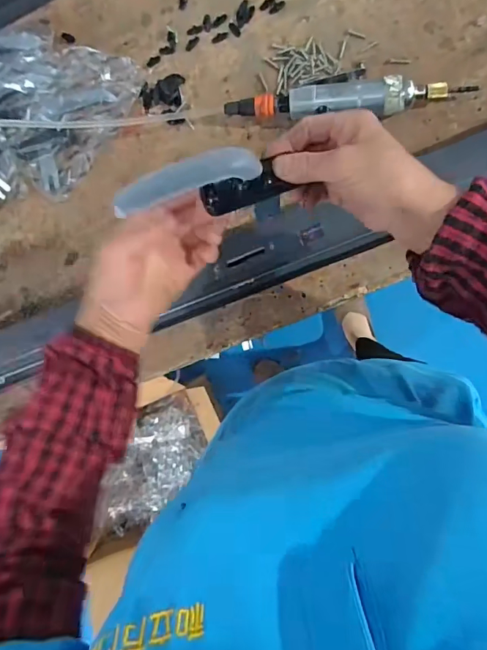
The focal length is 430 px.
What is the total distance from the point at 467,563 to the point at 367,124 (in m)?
0.28

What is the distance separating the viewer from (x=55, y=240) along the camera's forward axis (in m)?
0.61

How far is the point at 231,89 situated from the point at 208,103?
0.117ft

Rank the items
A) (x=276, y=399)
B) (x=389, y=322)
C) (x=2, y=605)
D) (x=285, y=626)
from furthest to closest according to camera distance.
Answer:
(x=389, y=322) > (x=276, y=399) > (x=2, y=605) > (x=285, y=626)

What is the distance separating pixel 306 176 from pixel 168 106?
1.085 ft

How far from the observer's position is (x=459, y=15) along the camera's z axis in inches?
19.32

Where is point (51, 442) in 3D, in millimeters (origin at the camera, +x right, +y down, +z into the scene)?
(-152, 92, 351)

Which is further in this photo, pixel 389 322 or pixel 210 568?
pixel 389 322

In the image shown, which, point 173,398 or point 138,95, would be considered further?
point 173,398

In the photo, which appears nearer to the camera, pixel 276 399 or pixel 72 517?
pixel 72 517

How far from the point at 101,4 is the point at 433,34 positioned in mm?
448

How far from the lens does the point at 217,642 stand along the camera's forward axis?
204mm

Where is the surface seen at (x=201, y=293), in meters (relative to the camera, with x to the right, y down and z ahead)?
(-0.050, -0.039, 0.512)

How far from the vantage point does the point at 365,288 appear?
21.25 inches

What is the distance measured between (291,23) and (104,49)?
25.8cm

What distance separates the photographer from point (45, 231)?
2.009 ft

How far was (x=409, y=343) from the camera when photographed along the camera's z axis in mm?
1185

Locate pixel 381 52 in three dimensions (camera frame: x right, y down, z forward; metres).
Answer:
(0.170, -0.337, 0.506)

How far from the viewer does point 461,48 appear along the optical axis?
0.49 m

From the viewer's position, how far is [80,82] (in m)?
0.57

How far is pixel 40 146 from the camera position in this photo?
0.58m

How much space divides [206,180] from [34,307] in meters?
0.43

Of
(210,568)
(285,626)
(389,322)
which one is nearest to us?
(285,626)
